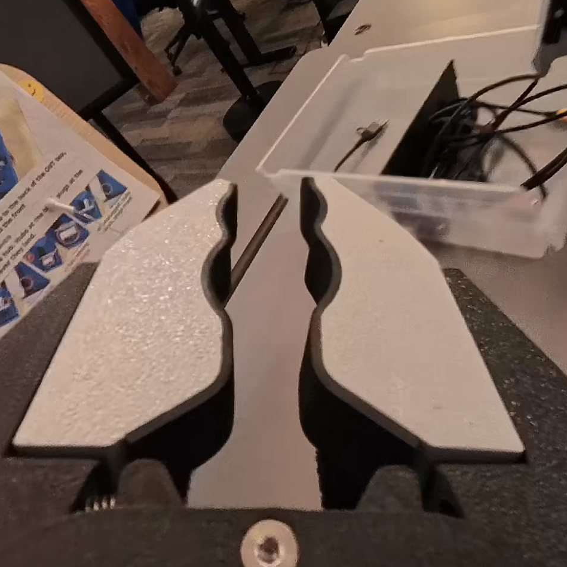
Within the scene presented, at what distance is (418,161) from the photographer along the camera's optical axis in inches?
19.37

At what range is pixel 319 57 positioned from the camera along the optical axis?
0.835 metres

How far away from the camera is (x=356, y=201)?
0.373ft

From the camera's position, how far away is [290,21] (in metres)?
2.856

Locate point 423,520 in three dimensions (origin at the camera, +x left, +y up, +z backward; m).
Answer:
(-0.015, -0.024, -0.057)

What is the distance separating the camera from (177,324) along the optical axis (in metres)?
0.082

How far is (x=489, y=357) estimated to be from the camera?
0.260ft

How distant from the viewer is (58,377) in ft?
0.242

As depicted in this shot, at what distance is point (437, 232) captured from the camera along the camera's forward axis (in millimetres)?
450

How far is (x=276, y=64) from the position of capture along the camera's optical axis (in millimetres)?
2583
